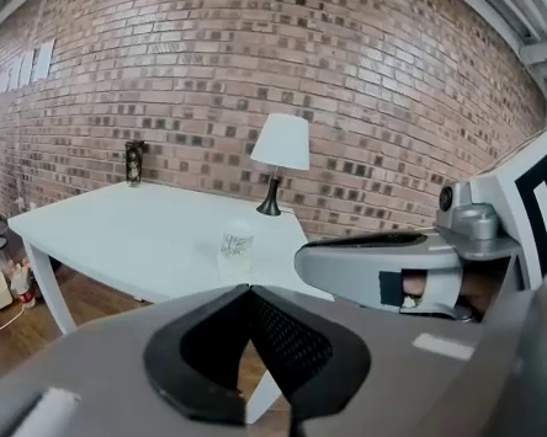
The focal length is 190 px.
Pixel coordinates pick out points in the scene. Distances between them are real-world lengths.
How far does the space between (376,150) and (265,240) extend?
0.690 meters

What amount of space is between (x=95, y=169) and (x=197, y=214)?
2.595 ft

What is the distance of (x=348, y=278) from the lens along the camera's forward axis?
104 millimetres

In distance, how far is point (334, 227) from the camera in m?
0.915

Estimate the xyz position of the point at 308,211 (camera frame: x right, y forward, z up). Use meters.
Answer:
(0.166, 0.878, 0.034)

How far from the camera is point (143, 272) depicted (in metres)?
0.283

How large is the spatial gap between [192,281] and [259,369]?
790 millimetres

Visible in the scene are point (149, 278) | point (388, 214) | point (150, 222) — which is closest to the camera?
point (149, 278)

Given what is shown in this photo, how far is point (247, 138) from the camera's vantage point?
74.7 cm

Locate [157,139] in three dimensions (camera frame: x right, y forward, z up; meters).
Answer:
(-0.542, 0.717, 0.365)

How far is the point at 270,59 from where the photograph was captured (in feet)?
2.075

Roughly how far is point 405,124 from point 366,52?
0.396 m

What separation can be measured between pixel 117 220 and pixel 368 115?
3.433ft

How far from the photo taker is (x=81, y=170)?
728 millimetres

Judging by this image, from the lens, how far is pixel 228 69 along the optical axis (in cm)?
63.5

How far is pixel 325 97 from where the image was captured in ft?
2.312

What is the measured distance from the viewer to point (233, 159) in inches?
30.53

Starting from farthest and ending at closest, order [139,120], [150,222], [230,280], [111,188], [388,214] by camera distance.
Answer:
[388,214] > [139,120] > [111,188] > [150,222] > [230,280]

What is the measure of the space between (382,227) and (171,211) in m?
0.989

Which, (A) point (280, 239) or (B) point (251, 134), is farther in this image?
(B) point (251, 134)

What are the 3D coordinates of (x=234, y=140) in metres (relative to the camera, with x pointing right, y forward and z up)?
(-0.165, 0.748, 0.337)

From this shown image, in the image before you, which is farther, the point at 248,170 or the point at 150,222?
the point at 248,170

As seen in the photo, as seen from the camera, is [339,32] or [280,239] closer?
[280,239]
